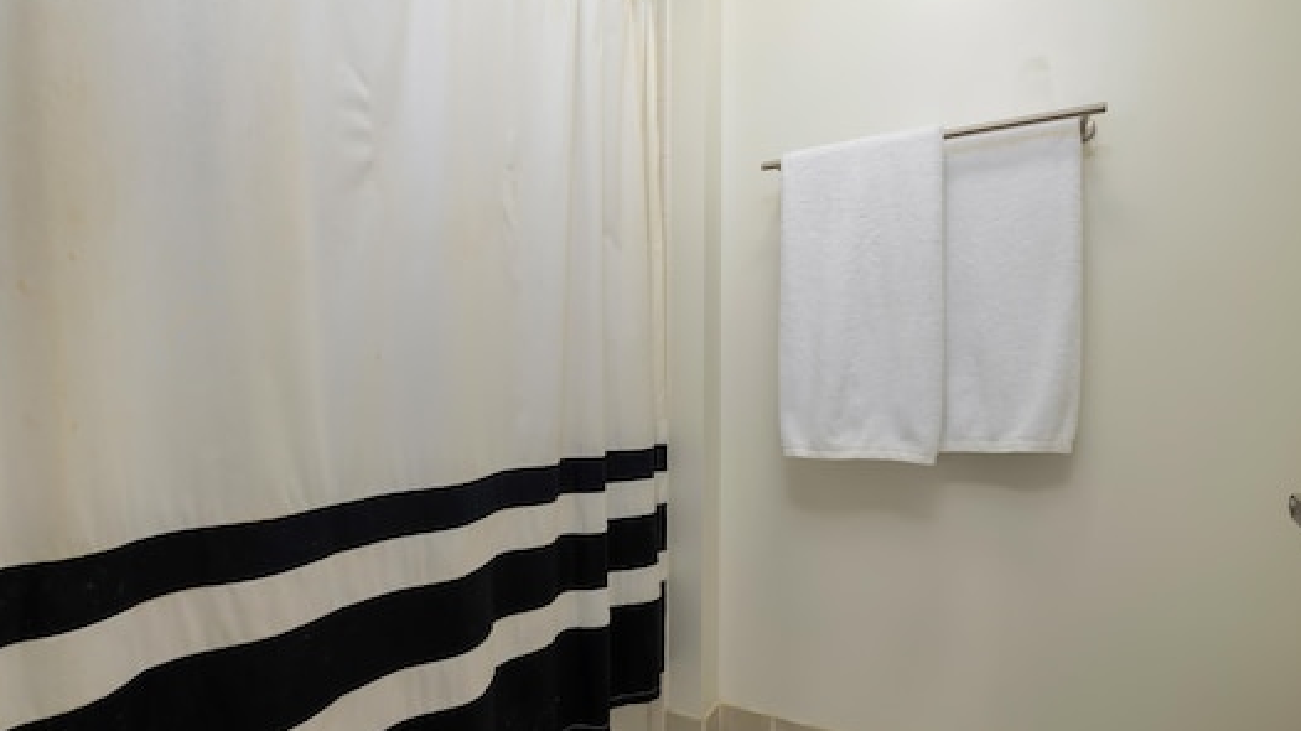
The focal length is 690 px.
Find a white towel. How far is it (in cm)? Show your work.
Location: (863, 298)
Edge pixels: (858, 457), (866, 140)
Apparent size = √((866 − 858)² + (457 − 140)²) = 317 px
Actual size ≈ 53.7 cm
Depth = focal length × actual size / apparent size = 690 × 53.7 / 317 = 116.9 cm
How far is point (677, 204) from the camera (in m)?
1.323
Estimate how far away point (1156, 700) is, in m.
1.051
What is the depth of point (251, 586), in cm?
70.7
